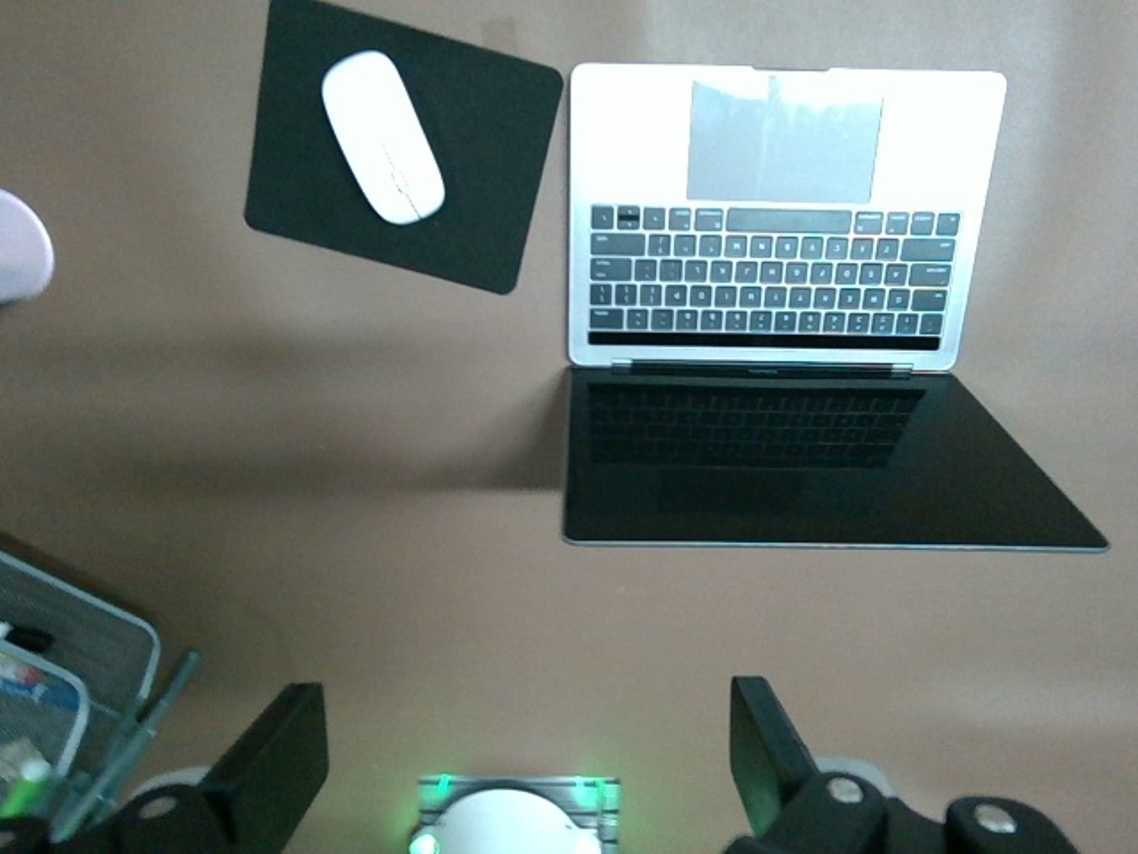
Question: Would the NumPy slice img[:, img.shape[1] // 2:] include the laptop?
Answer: yes

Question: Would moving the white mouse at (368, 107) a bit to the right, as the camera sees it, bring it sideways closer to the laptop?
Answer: yes

